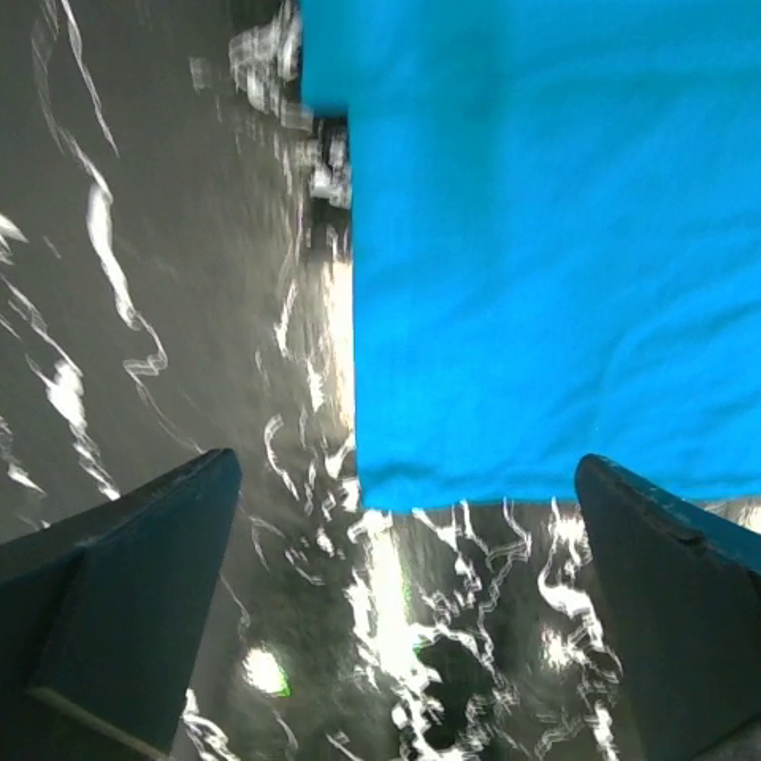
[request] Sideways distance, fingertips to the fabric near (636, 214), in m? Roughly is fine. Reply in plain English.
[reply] Compared with the fingertips, the fabric near (636, 214) sits off to the side by 0.07 meters to the right.
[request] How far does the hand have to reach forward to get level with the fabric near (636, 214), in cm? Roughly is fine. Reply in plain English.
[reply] Measured along the approach axis, the fingertips are short of the fabric near (636, 214) by 9 centimeters.
